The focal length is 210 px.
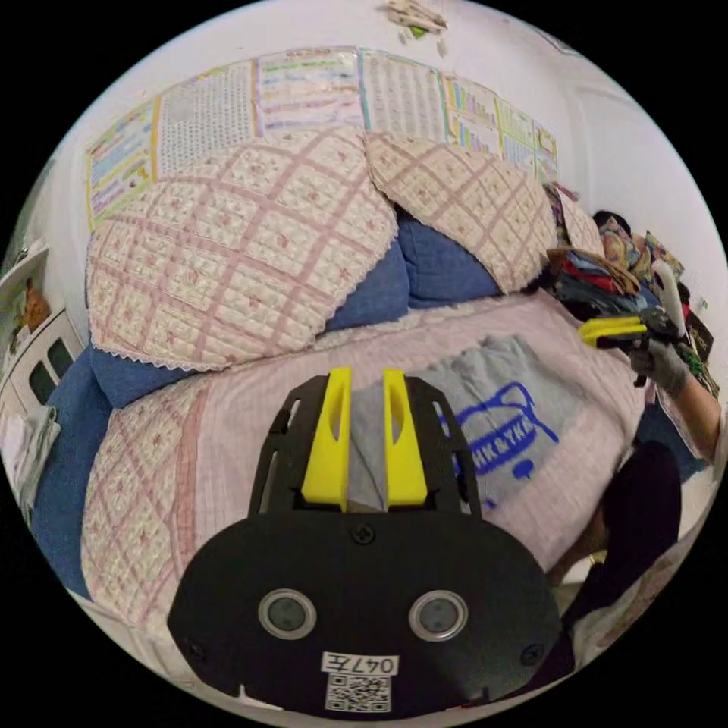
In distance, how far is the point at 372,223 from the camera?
0.522 m

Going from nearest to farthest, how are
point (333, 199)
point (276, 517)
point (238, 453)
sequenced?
point (276, 517)
point (238, 453)
point (333, 199)

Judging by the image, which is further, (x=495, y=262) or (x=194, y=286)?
(x=495, y=262)

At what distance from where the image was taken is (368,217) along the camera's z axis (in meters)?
0.514

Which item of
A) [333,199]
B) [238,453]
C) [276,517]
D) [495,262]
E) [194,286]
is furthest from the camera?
[495,262]

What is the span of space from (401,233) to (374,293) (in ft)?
0.828

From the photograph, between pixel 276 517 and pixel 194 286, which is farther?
pixel 194 286

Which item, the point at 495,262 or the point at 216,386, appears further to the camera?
the point at 495,262

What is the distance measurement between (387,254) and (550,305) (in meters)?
0.742

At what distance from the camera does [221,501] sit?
264 mm

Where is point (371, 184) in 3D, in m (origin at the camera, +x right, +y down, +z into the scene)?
(0.017, -0.563, 0.501)

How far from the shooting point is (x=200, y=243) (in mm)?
378

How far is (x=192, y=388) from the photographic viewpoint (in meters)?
0.479

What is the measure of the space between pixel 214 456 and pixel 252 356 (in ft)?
0.913

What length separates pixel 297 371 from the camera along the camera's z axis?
494 mm

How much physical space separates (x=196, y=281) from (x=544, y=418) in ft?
2.763

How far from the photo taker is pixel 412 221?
1.939 ft

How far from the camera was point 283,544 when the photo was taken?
4.3 cm

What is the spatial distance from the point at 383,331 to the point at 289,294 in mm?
285

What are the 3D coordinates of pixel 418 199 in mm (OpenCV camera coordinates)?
(170, -555, 548)

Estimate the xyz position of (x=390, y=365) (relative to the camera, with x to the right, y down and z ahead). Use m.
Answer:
(0.056, -0.013, 0.486)

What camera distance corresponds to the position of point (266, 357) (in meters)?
0.541

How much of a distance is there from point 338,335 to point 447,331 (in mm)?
316
